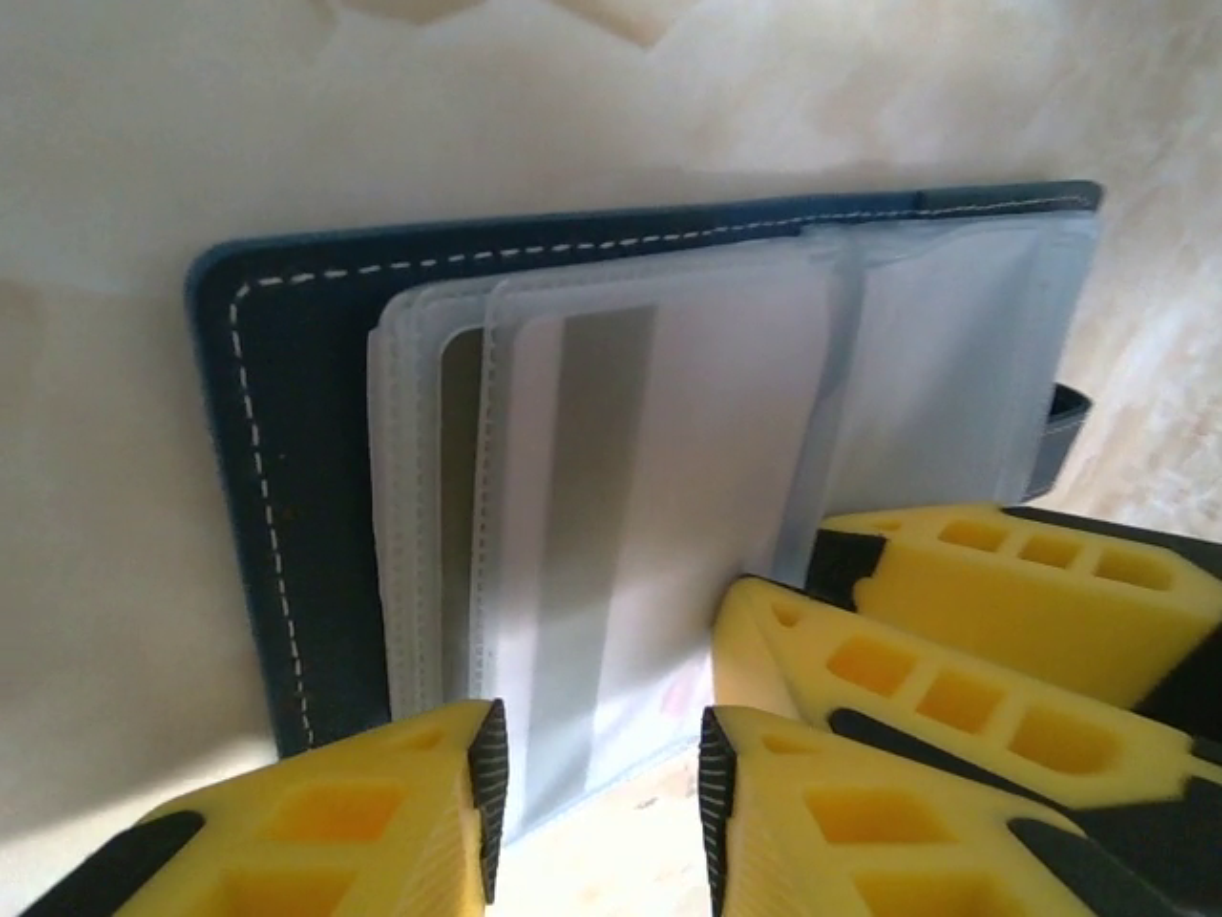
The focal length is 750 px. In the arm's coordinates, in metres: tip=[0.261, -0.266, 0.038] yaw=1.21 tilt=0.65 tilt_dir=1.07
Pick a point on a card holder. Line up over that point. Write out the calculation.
Card holder: at (287, 478)
Spot straight below the gripper: (539, 668)
Offset right in the image ≈ -0.026 m
Offset up in the image ≈ 0.037 m
Image right, in the arm's axes = (cos(yaw), sin(yaw)) = (cos(1.21), sin(1.21)) = (0.353, 0.936)
Image up, in the arm's axes = (-sin(yaw), cos(yaw)) = (-0.936, 0.353)
Move = offset right × image right + offset up × image up = -0.026 × (0.353, 0.936) + 0.037 × (-0.936, 0.353) = (-0.044, -0.011) m
Goal = tip + move = (0.261, -0.266) + (-0.044, -0.011) = (0.217, -0.277) m
Distance to move = √((-0.044)² + (-0.011)²) = 0.045 m
Lined up already (within 0.02 m)? 0.045 ≥ 0.02, so no
